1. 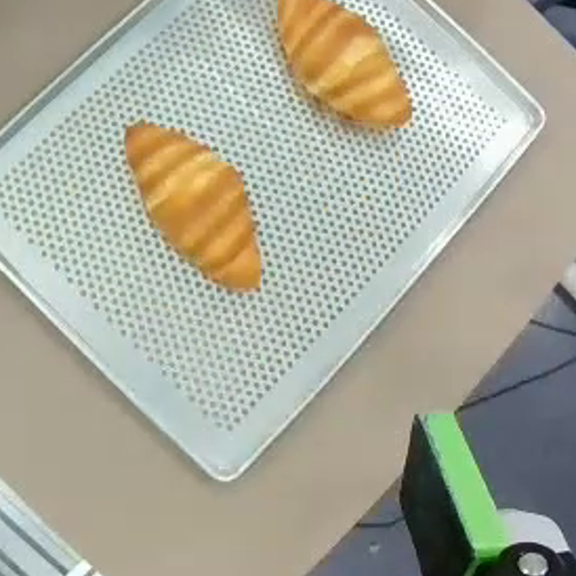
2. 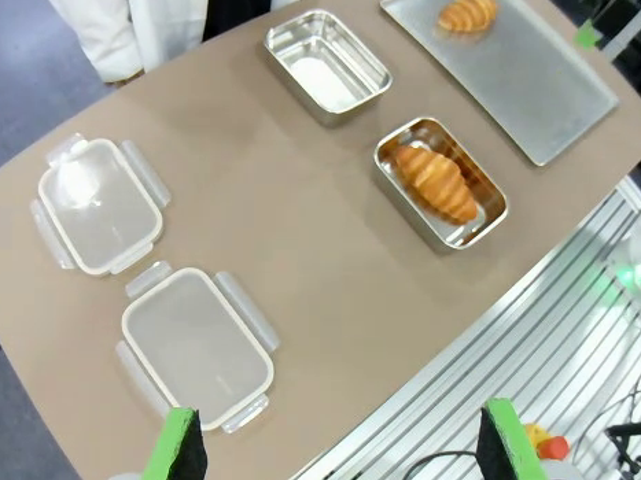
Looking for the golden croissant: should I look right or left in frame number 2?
right
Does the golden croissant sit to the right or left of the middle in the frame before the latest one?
left
